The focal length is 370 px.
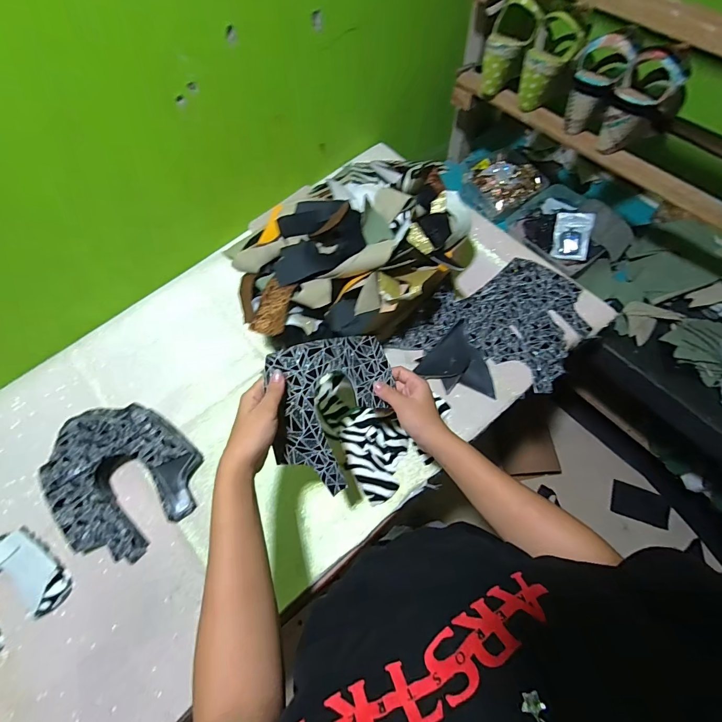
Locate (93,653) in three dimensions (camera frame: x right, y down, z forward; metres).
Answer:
(-0.360, 0.393, 0.503)

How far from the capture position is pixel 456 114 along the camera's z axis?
91.5cm

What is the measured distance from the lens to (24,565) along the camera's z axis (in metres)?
0.53

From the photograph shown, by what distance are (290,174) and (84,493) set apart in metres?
0.66

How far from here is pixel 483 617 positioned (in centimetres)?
20.3

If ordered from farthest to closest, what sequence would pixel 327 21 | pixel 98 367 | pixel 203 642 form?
pixel 98 367, pixel 327 21, pixel 203 642

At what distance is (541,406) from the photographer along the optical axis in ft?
4.17

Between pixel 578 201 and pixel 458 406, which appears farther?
pixel 578 201

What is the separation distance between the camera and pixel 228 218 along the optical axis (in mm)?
735

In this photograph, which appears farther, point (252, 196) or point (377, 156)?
point (377, 156)

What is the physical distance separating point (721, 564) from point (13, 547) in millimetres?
1711

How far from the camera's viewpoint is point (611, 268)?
83.0 centimetres

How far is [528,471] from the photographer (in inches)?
49.77

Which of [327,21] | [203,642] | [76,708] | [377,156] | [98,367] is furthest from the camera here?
[377,156]

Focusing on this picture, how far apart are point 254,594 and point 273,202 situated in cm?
69.3

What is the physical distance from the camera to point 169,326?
721 millimetres

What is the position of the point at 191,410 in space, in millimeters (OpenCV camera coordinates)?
(-296, 88, 656)

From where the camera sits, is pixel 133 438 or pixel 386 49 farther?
pixel 386 49

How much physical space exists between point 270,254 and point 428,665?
1.750 ft

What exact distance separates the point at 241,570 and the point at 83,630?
1.204 feet

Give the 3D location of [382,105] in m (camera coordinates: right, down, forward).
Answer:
(0.047, -0.555, 0.814)

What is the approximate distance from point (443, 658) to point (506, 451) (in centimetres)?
118.4

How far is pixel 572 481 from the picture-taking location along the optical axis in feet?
4.02
